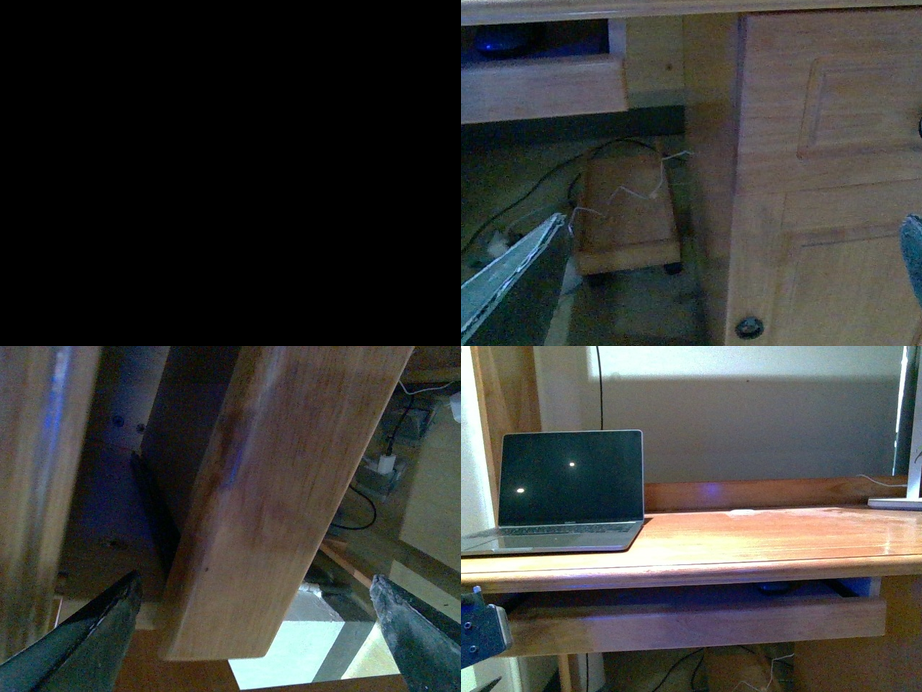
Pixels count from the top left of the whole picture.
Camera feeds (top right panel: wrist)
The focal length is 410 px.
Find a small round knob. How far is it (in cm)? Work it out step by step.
Location: (750, 329)
Edges: (735, 327), (763, 327)
Apparent size = 763 - 735 = 28 px
Physical size ≈ 4.0 cm
Depth = focal length * physical size / apparent size = 410 * 4.0 / 28 = 58.6 cm
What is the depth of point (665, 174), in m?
1.337
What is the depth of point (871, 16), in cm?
34.7
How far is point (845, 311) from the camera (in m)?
0.586
